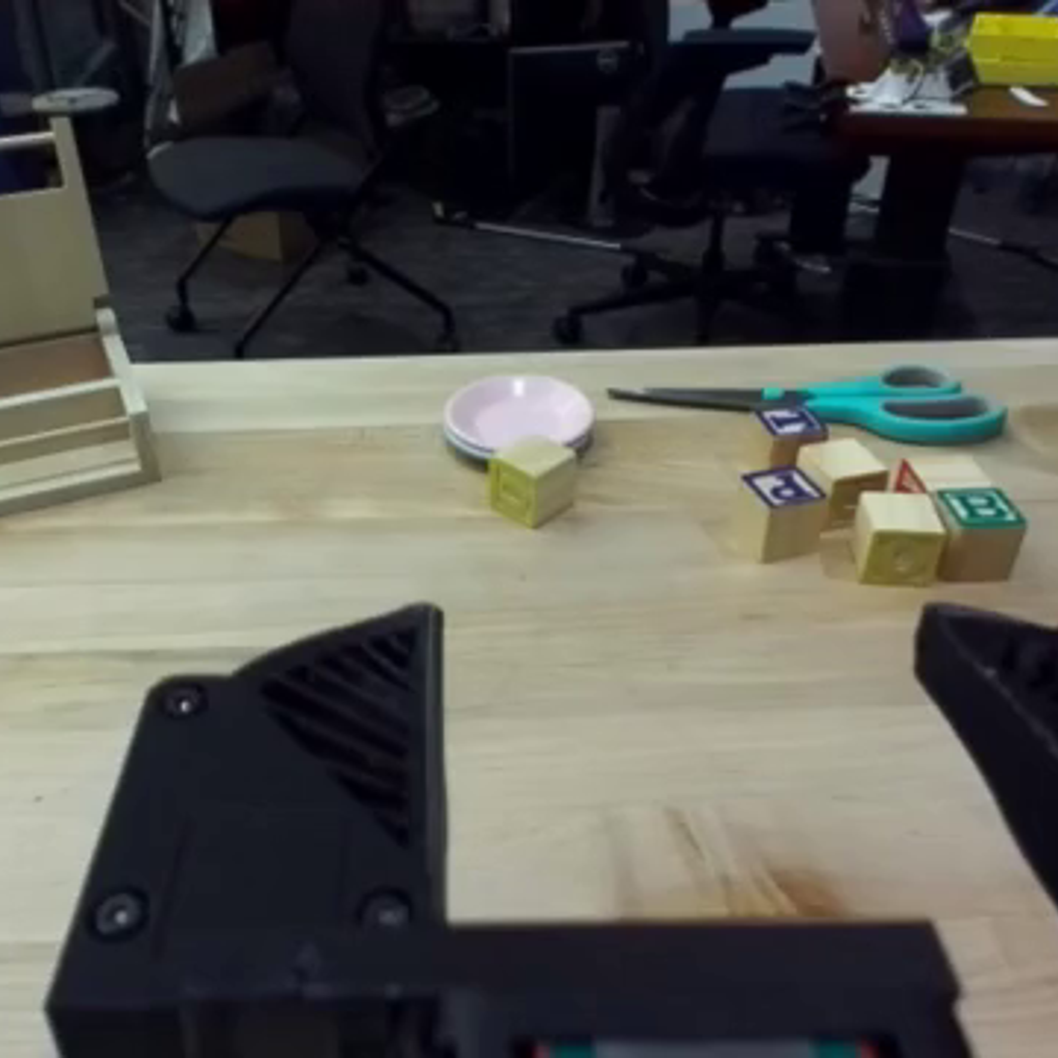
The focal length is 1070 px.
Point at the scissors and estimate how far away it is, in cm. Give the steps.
Location: (909, 401)
Endpoints: (659, 404), (997, 404)
Size in the image = 997 − 659 = 338 px
Real size ≈ 17.9 cm
Depth = focal length × real size / size in the image = 1070 × 17.9 / 338 = 56.7 cm
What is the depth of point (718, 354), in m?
0.657
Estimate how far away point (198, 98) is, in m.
2.156
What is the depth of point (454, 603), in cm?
46.8
